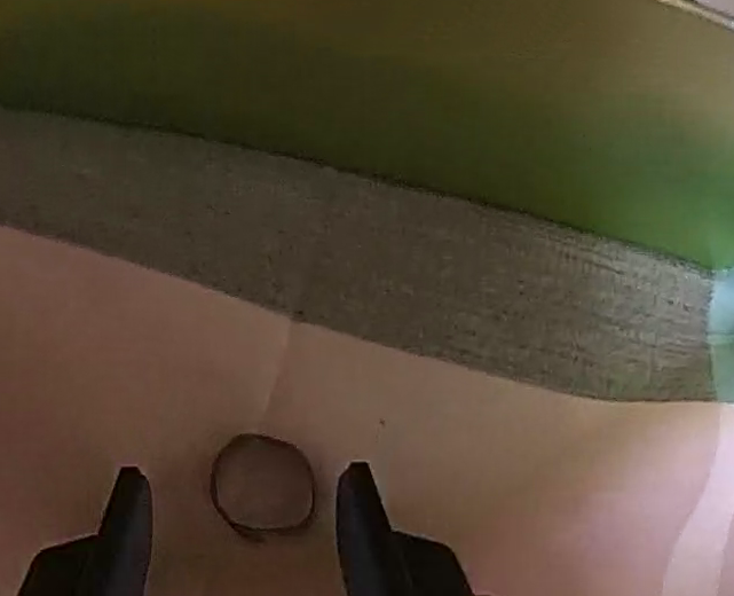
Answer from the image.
<question>Depth estimate for the spot at (415, 117), please.
[A] 79 mm
[B] 138 mm
[C] 45 mm
[D] 26 mm</question>
<answer>B</answer>
<question>what is distance between the spot at (206, 377) and the spot at (108, 355)
(Unit: mm)</question>
<answer>21 mm</answer>
<question>Tell me how far into the scene the spot at (701, 373) sits, measured from the camera.
[A] 152 mm
[B] 242 mm</question>
<answer>A</answer>
<question>camera to the spot at (108, 355) distance pls
[A] 137 mm
[B] 284 mm</question>
<answer>A</answer>
<question>Is it more than 60 mm from the camera to the spot at (379, 358)?
[A] No
[B] Yes</question>
<answer>B</answer>
<question>Along the viewing direction, how far away is the spot at (206, 377)?
[A] 453 mm
[B] 138 mm
[C] 250 mm</question>
<answer>B</answer>
<question>what's the real distance the spot at (415, 117) to the spot at (701, 373)
[A] 43 mm
[B] 88 mm
[C] 182 mm
[D] 21 mm</question>
<answer>B</answer>
